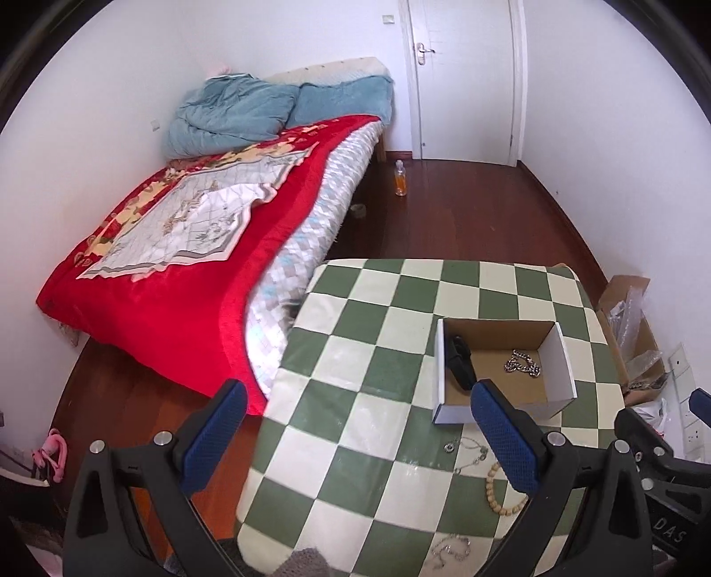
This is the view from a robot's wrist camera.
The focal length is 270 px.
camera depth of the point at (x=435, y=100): 166.8 cm.
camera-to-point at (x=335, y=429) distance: 33.4 cm.
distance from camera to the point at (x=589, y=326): 36.9 cm.
